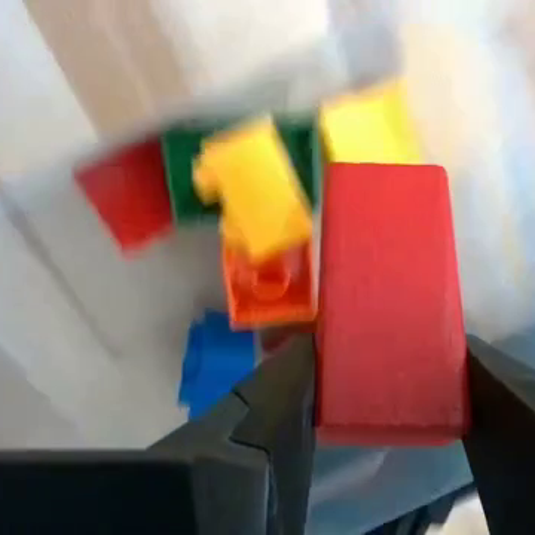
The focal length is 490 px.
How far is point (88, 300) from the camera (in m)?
0.19
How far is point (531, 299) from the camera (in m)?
0.23
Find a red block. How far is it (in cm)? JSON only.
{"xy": [390, 326], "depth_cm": 9.5}
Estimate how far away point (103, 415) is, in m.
0.21
